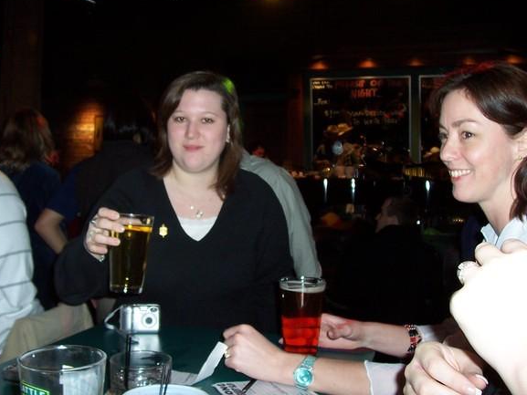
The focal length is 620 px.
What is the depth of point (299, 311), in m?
1.13
